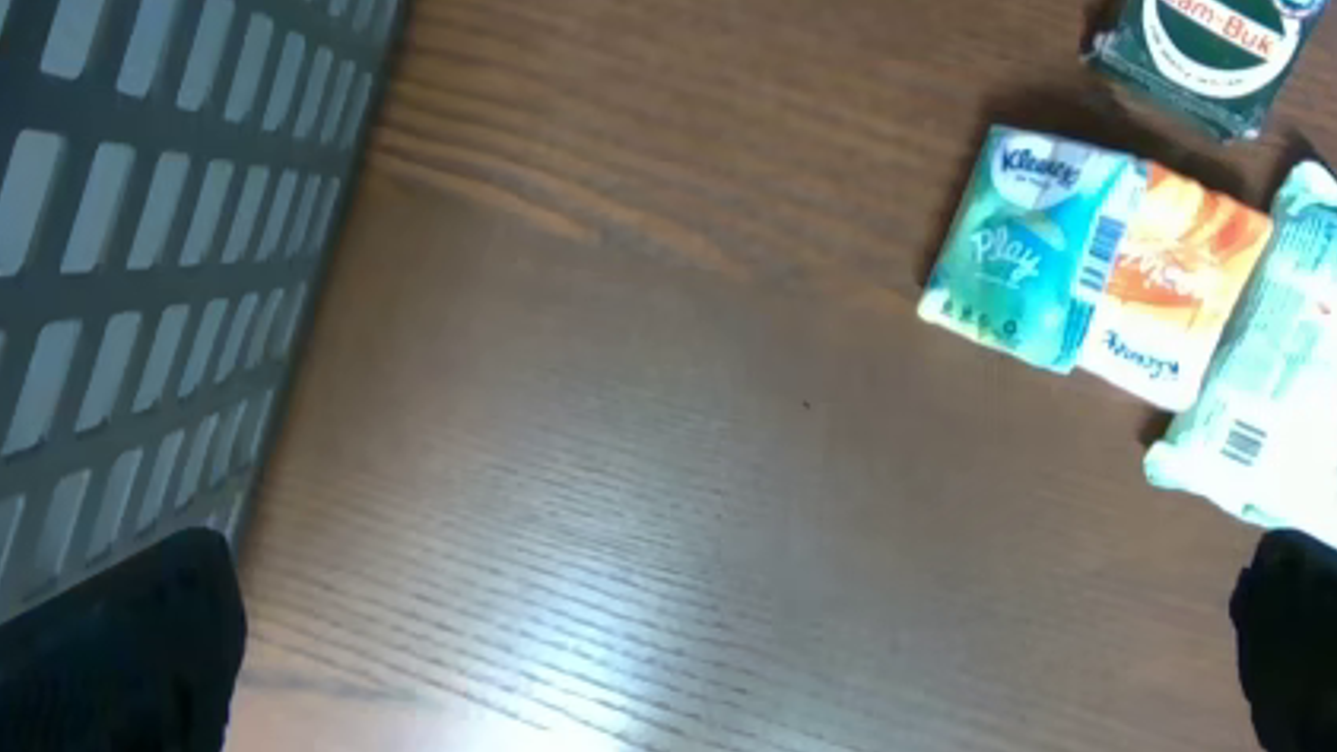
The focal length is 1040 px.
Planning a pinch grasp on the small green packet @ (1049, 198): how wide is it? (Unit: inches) 2.1 in.
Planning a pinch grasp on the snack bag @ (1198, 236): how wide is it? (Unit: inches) 1.7 in.
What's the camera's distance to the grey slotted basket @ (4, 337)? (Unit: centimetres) 18.8 cm.
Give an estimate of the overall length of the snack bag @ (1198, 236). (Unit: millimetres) 73 mm.
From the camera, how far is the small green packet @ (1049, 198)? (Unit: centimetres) 34.2 cm.
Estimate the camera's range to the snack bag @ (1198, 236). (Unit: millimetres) 351 mm.
